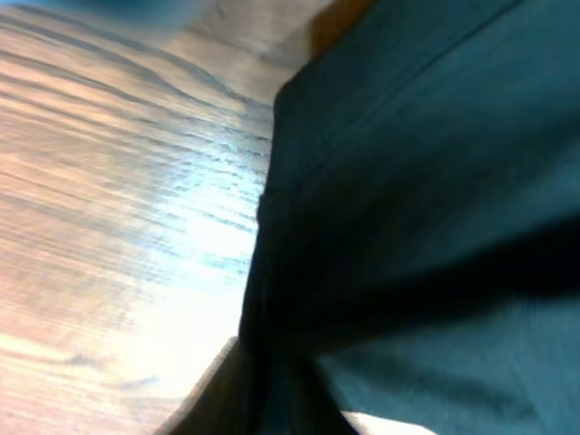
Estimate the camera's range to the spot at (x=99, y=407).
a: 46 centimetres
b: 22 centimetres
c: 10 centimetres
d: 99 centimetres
b: 22 centimetres
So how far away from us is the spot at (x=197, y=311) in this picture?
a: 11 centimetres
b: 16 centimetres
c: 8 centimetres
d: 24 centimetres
b: 16 centimetres
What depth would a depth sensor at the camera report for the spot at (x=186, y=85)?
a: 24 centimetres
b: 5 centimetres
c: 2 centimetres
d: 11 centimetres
d: 11 centimetres
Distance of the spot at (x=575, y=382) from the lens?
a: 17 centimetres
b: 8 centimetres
a: 17 centimetres
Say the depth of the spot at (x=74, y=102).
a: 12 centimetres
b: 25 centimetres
a: 12 centimetres
